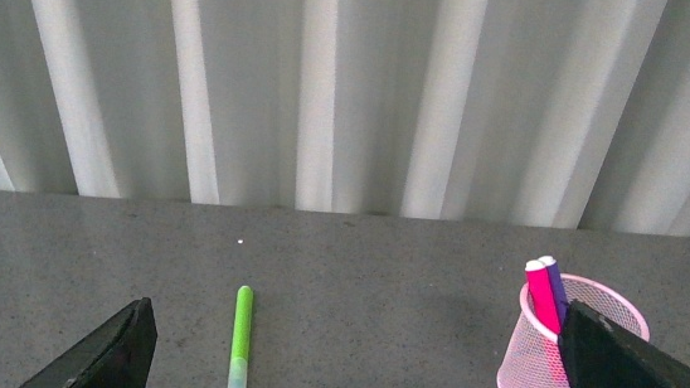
Input: my fingertips and the green marker located at (238, 364), less than 30 inches apart? (Y/N)
Output: Y.
